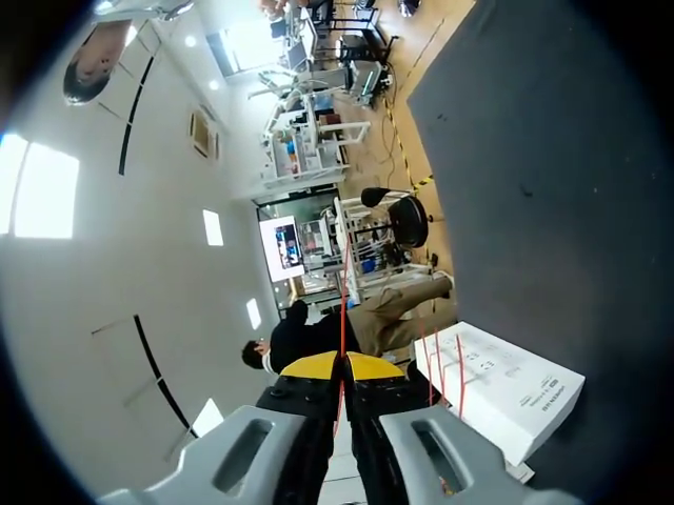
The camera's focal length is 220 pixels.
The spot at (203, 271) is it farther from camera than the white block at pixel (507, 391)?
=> Yes
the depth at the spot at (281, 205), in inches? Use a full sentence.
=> In camera coordinates, the spot at (281, 205) has a depth of 222.2 in.
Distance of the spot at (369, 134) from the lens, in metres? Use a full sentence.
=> Seen from the camera, the spot at (369, 134) lies at a depth of 2.617 m.
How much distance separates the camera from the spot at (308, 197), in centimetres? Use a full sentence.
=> The spot at (308, 197) is at a depth of 571.3 cm.
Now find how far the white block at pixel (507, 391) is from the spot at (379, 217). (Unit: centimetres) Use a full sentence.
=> A straight line from the spot at (379, 217) to the white block at pixel (507, 391) would be 315.4 cm long.
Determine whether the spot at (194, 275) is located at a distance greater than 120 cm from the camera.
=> Yes
